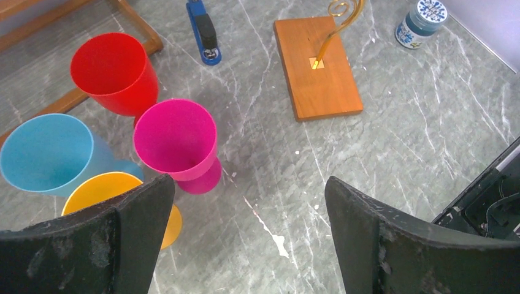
> Looking down the gripper's axis, how far ahead of the tips is the red cup seen at 113,73 in millimetres? Tell me briefly.
212mm ahead.
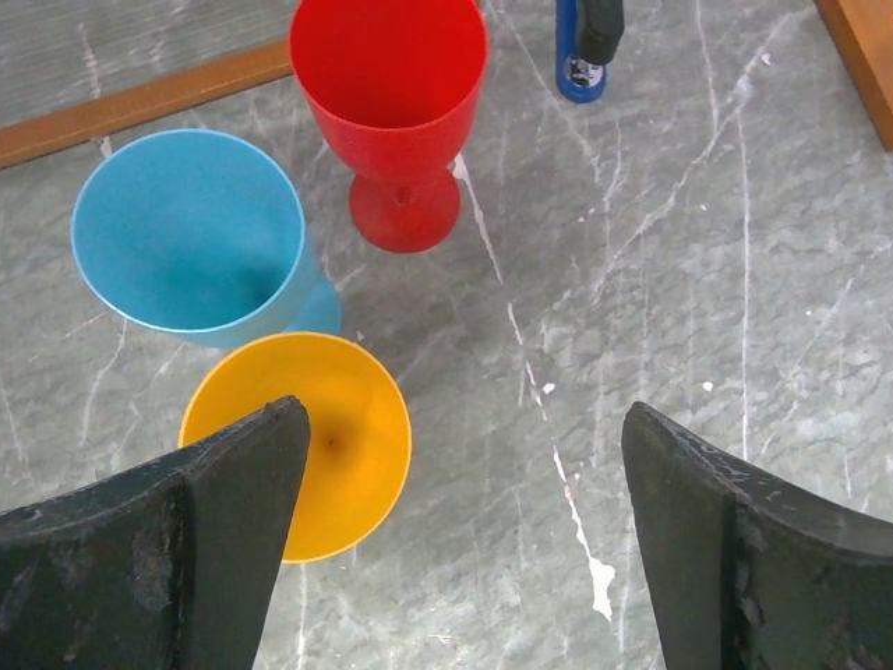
> Looking down the gripper's axis, how far ahead of the tips is the red cup in millimetres? Tell me briefly.
221mm ahead.
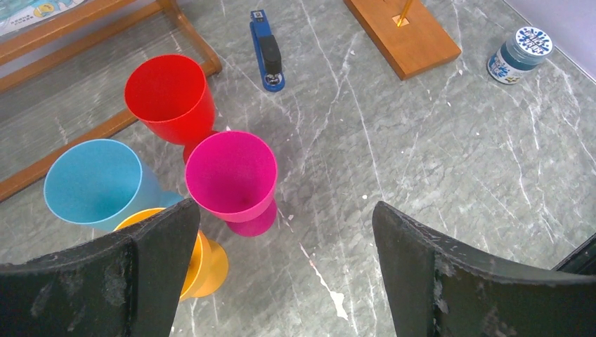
> Looking down the gripper's axis, how far ahead of the tips is the red cup seen at 168,100 in millimetres? Tell me briefly.
212mm ahead.
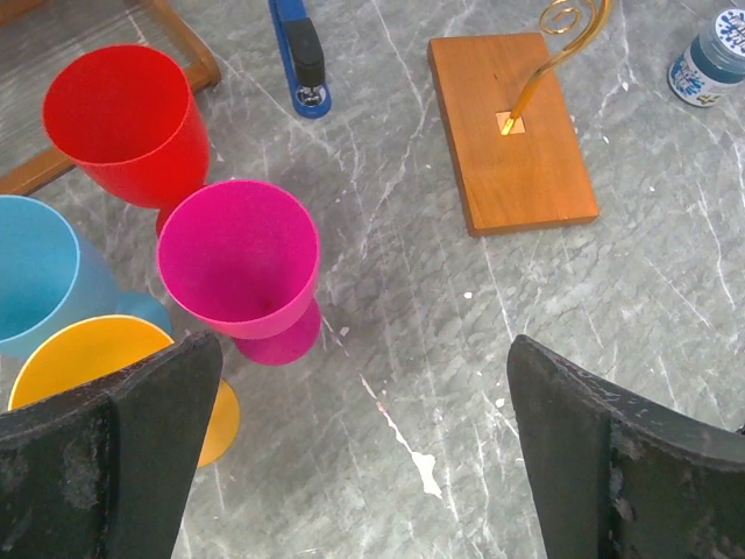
> Looking down the gripper's axis, how far ahead of the tips is the red cup seen at 121,119 in millimetres? Tell me briefly.
212mm ahead.
